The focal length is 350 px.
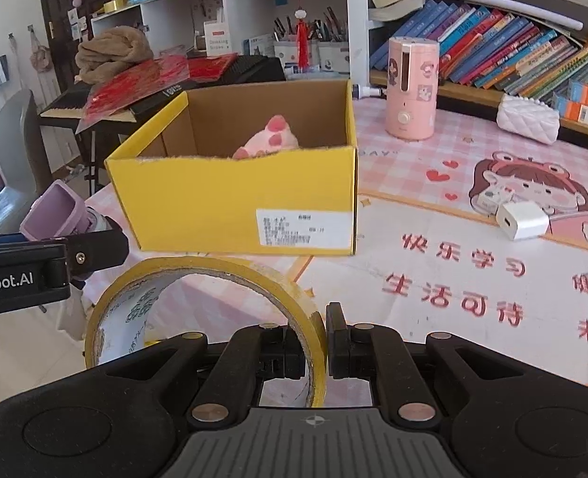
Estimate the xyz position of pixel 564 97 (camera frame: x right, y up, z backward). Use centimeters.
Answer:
(55.5, 28.8, -52.1)

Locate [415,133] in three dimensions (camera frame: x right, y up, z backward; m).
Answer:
(0.199, 0.172, -0.534)

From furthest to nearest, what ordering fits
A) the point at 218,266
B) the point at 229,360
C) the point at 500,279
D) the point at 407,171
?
the point at 407,171 > the point at 500,279 > the point at 218,266 > the point at 229,360

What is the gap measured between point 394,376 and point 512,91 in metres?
0.800

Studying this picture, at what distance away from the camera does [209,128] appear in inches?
19.61

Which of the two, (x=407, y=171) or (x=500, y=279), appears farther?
(x=407, y=171)

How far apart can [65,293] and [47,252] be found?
19 mm

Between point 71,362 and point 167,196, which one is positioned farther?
point 71,362

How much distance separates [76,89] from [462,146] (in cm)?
129.8

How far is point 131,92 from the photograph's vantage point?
827 millimetres

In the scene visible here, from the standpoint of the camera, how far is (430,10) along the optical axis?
609mm

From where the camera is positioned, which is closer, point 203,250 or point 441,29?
point 203,250

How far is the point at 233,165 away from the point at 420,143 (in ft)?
1.196

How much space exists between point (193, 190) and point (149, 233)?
0.089 metres

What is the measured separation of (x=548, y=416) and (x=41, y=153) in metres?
1.636

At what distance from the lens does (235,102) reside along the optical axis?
46.9cm

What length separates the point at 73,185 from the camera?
7.159 ft

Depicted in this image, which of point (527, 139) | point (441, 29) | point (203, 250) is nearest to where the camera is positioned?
point (203, 250)

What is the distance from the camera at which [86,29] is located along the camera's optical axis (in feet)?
5.019

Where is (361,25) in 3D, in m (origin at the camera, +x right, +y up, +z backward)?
(0.139, 0.454, -0.641)

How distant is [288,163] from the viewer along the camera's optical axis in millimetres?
286

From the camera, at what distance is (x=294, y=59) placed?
0.920 metres

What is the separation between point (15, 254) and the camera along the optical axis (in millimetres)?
102
